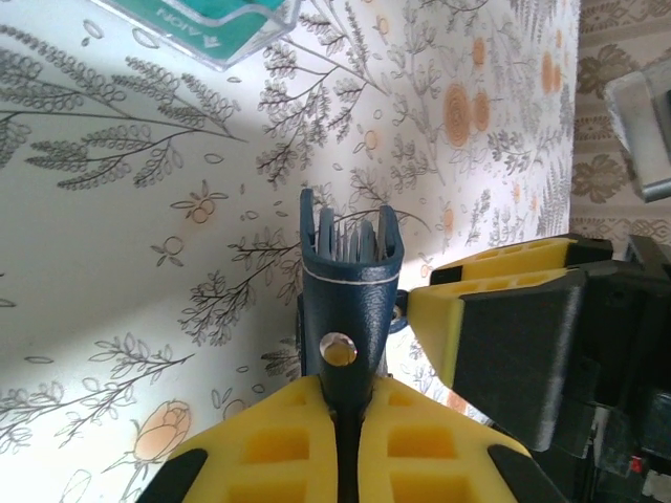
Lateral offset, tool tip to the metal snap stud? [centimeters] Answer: Left by 0.2 centimeters
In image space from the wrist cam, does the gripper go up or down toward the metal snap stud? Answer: Up
